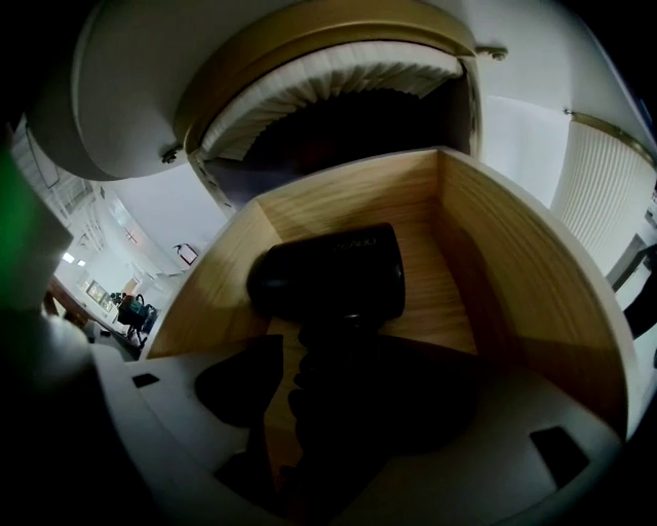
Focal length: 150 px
1. Which sits in front relative to the camera, pixel (191,248) or pixel (208,212)?
Pixel (208,212)
2. How far is pixel (216,222) from me, looking through this camera? Round it. Say it as you would aloud.
Thirty-five inches
3. what is distance between pixel (191,248) and pixel (216,222)
Round it. Say it as you would aloud.
Twenty-three inches
